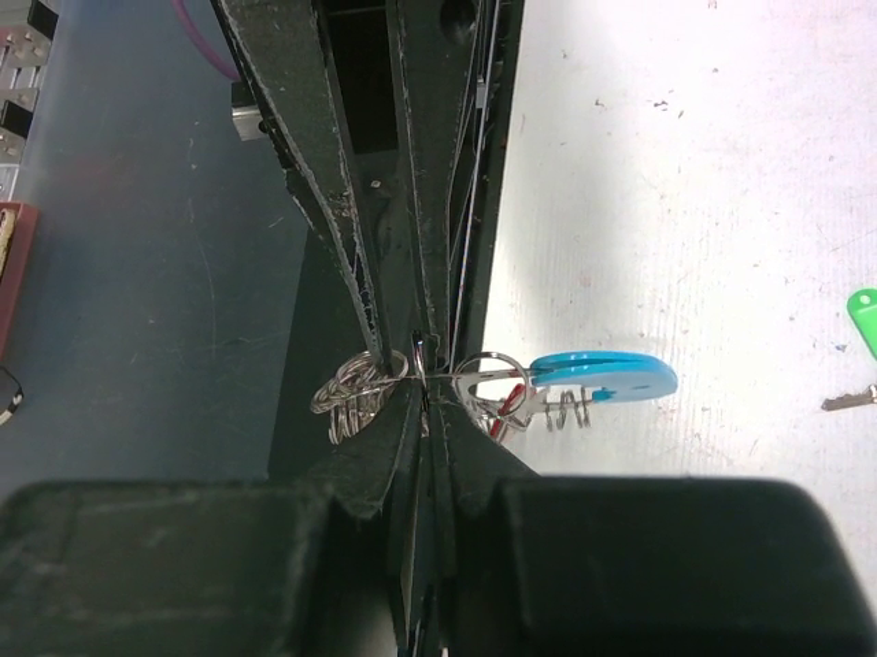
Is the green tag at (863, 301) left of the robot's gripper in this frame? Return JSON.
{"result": false}
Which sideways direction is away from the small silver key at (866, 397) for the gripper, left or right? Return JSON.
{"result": "left"}
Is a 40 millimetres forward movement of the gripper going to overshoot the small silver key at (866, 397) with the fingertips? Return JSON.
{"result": false}
